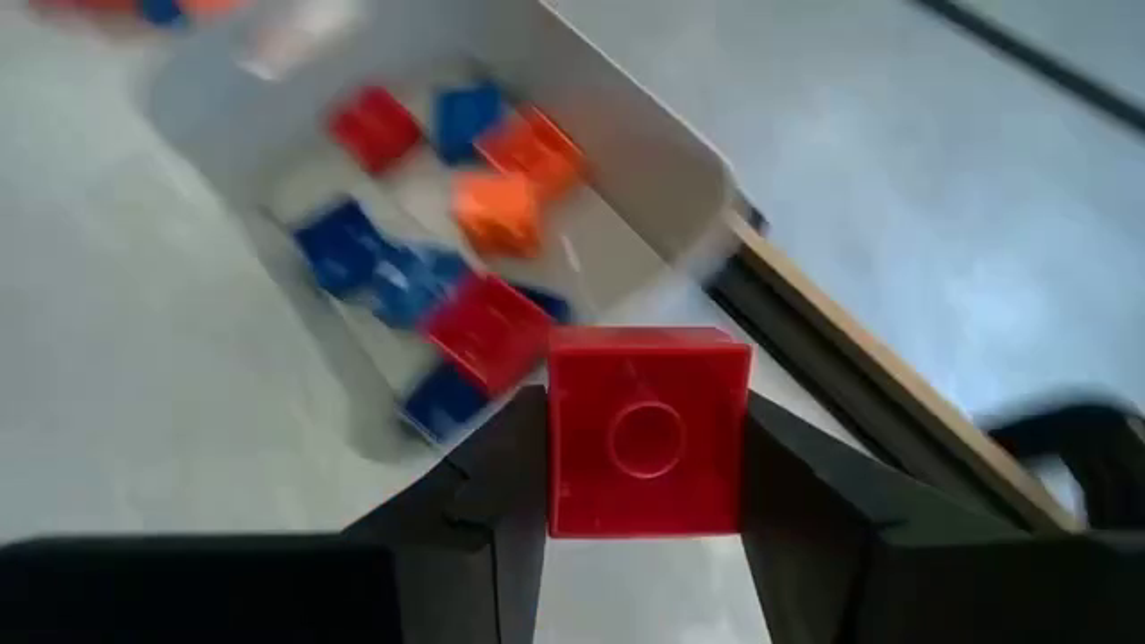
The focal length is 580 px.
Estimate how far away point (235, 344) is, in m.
0.26
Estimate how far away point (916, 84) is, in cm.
125.0
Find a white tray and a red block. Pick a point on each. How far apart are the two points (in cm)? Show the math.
White tray: at (637, 161), depth: about 21.9 cm
Red block: at (646, 432), depth: about 9.0 cm
Offset across the image: about 7.8 cm
Depth offset = 21.9 - 9.0 = 12.9 cm
Distance = sqrt(offset across the image^2 + depth offset^2) = sqrt(7.8^2 + 12.9^2) = 15.1 cm
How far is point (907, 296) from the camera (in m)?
1.09
